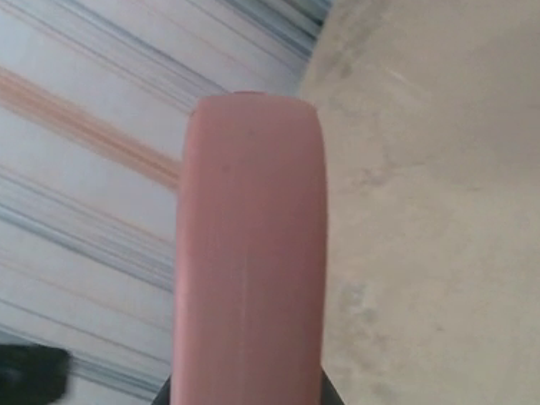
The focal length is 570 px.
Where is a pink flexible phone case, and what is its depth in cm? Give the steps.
Location: (252, 198)
Endpoints: (177, 310), (323, 316)
Apparent span = sqrt((323 - 177)^2 + (316 - 310)^2) = 146 px
Real span ≈ 1.4 cm
Depth = focal length * real span / apparent span = 570 * 1.4 / 146 = 5.5 cm
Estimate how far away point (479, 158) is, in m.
0.35
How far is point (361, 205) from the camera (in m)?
0.43
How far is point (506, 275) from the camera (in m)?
0.29
